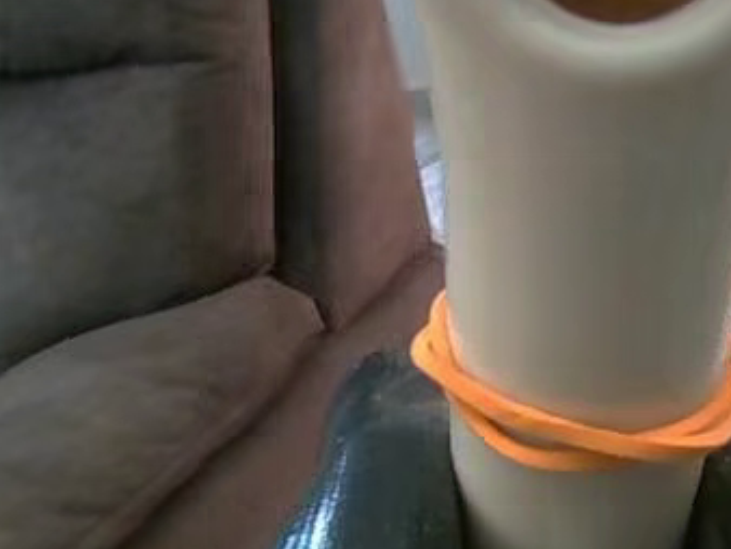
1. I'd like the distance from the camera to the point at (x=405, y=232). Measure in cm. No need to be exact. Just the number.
88
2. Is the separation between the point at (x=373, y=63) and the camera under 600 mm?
Nope
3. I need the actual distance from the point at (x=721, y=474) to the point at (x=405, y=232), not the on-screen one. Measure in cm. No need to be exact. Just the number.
81
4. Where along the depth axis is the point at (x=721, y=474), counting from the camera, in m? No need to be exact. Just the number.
0.07
